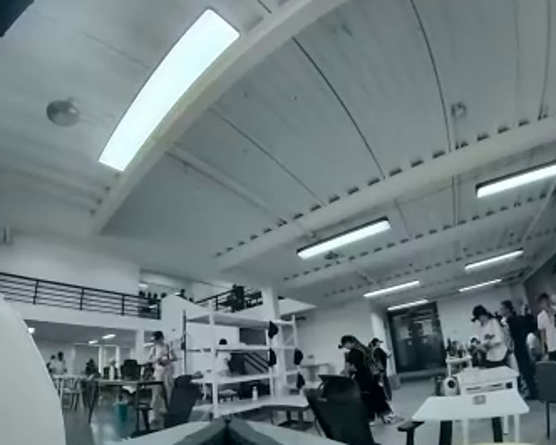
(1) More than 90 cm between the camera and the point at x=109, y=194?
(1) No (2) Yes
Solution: (2)
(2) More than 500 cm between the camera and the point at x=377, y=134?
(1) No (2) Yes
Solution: (1)
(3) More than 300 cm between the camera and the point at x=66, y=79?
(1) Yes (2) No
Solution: (2)
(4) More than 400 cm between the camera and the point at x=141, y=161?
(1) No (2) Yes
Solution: (1)
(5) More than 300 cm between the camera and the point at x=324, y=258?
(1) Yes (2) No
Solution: (1)
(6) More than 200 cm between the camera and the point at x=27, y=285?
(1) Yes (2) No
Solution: (1)
